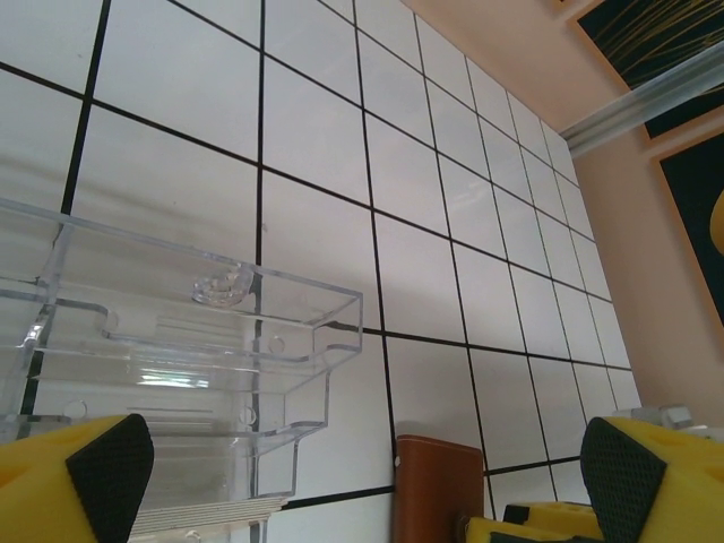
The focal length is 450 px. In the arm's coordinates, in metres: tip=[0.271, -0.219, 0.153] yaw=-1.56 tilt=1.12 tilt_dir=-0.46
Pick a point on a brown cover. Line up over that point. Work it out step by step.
Brown cover: at (438, 475)
Going straight down, the gripper lands at: (133, 467)
Offset right in the picture ≈ 0.182 m
Offset up in the picture ≈ 0.003 m
Picture right, in the arm's axes = (cos(yaw), sin(yaw)) = (cos(-1.56), sin(-1.56)) = (0.011, -1.000)
Picture up, in the arm's axes = (-sin(yaw), cos(yaw)) = (1.000, 0.011)
Move = offset right · picture right + offset up · picture up = 0.182 · (0.011, -1.000) + 0.003 · (1.000, 0.011) = (0.005, -0.182) m
Target = tip + move = (0.271, -0.219) + (0.005, -0.182) = (0.276, -0.401) m
Distance to move = √(0.005² + (-0.182)²) = 0.182 m
Lined up before moving (within 0.02 m)? 0.182 ≥ 0.02, so no
